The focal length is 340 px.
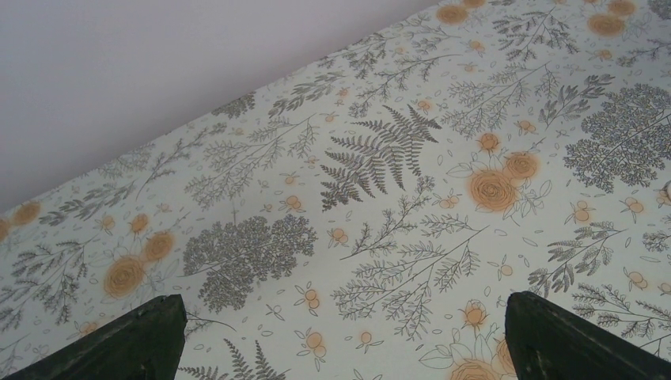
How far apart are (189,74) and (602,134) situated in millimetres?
447

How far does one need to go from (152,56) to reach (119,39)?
0.032 meters

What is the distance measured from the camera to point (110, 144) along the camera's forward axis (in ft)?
1.350

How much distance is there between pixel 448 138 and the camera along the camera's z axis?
35.9 cm

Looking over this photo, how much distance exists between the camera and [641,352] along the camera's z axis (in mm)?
61

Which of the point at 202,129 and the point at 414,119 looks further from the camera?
the point at 202,129

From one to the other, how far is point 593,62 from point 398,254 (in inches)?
12.59

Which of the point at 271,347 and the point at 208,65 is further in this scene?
the point at 208,65

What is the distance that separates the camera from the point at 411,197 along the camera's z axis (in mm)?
332

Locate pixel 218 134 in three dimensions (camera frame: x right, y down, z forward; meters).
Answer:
(-0.139, -0.064, 0.402)

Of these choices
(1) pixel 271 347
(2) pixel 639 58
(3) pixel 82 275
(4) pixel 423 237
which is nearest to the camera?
(1) pixel 271 347

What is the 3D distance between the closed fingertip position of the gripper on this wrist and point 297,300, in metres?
0.216

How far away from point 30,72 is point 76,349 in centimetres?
37.3

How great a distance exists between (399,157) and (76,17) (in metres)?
0.327

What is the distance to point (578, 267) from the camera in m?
0.283

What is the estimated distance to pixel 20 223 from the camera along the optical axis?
1.227 feet

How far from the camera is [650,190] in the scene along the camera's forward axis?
0.306m

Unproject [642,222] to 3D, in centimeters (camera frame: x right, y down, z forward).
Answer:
(26.5, 2.9, 29.4)

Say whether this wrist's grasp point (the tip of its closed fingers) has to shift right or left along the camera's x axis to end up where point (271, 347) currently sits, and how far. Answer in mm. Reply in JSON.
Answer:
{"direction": "left", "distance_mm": 56}

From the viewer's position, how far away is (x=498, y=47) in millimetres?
413

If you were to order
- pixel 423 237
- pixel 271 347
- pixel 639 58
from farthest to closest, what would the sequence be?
1. pixel 639 58
2. pixel 423 237
3. pixel 271 347

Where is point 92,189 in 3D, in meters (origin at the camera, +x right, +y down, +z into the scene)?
(-0.278, 0.001, 0.385)

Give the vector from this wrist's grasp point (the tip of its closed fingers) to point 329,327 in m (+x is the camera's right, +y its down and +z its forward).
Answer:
(-0.008, 0.080, 0.189)

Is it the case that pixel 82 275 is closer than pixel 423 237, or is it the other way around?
pixel 423 237

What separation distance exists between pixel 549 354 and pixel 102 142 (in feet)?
1.554

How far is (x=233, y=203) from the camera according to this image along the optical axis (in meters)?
0.353

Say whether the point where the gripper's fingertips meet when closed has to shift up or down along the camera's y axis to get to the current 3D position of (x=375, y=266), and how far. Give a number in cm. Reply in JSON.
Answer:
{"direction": "down", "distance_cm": 3.4}
